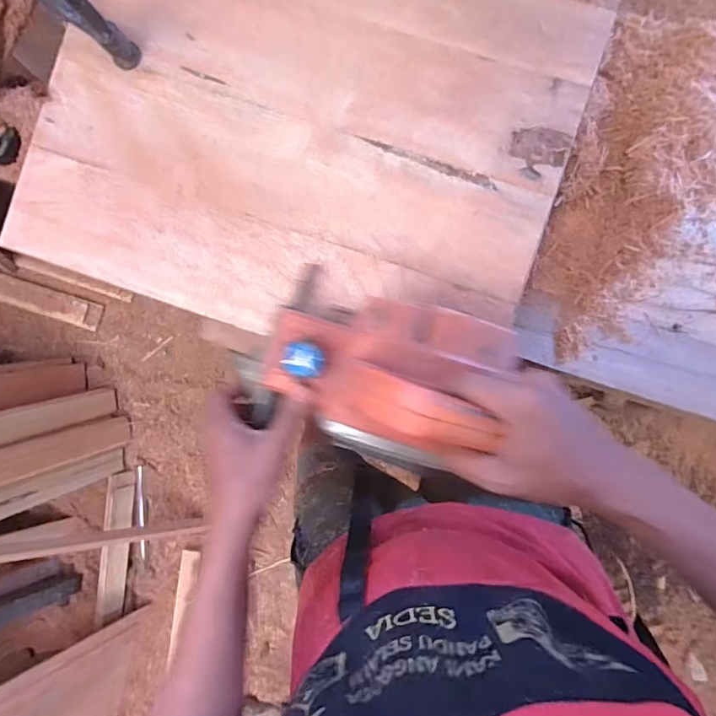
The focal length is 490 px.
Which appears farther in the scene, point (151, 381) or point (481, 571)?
point (151, 381)

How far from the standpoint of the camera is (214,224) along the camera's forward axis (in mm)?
474

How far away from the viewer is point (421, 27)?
0.462m

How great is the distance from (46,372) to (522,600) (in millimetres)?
1374

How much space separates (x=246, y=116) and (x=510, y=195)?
27.2cm

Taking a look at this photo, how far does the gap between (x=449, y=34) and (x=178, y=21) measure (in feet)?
0.905

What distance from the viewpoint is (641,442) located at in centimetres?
143.0

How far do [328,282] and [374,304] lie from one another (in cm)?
9.4

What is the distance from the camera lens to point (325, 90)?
0.464 metres

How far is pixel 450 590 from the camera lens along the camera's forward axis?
0.364 m

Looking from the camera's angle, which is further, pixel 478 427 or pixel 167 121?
pixel 167 121

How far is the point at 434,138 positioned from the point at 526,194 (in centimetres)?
10.4

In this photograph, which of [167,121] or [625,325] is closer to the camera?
[167,121]

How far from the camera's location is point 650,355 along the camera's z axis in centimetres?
56.0

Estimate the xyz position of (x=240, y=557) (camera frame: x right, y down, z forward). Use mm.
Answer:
(-97, 162, 405)

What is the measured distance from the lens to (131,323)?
4.689 feet

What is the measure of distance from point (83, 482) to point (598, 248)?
53.60 inches

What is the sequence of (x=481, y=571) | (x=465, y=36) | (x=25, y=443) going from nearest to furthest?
1. (x=481, y=571)
2. (x=465, y=36)
3. (x=25, y=443)

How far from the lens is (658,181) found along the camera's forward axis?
50.0cm

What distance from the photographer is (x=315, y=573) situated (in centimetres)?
57.2

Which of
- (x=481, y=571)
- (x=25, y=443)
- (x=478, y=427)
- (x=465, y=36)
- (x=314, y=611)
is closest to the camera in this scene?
(x=478, y=427)

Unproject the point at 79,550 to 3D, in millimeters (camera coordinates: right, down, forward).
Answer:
(-867, 590, 1501)

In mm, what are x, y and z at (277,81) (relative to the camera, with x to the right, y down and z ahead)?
(-81, -278, 464)
